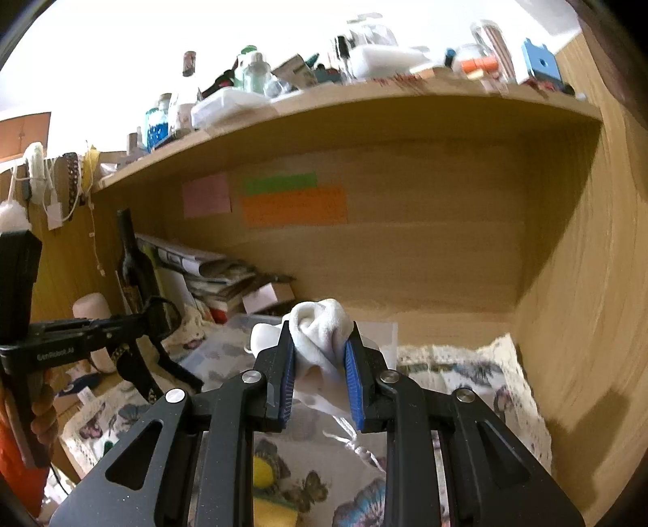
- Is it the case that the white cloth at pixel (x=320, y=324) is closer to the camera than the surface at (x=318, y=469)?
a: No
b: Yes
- b
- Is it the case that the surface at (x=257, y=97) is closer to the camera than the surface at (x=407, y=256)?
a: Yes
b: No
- a
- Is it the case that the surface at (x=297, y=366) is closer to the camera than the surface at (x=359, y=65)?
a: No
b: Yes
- b
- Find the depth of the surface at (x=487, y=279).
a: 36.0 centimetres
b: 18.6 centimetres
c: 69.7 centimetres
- a
